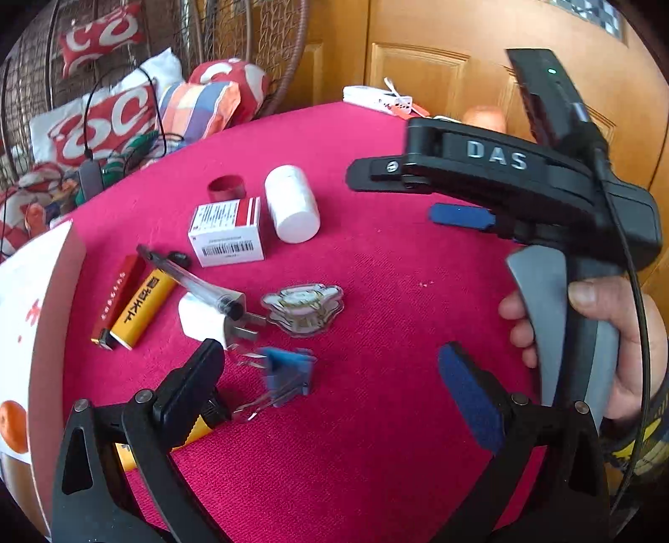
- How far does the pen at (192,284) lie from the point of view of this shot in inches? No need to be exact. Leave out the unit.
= 5
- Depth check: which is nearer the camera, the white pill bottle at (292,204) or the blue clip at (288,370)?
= blue clip
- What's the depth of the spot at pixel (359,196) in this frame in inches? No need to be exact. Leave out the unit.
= 9
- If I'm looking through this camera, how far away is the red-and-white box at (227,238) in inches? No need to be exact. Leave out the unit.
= 6
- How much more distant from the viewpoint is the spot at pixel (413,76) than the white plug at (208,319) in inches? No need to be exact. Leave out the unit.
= 13
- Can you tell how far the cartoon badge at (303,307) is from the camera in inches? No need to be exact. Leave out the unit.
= 5
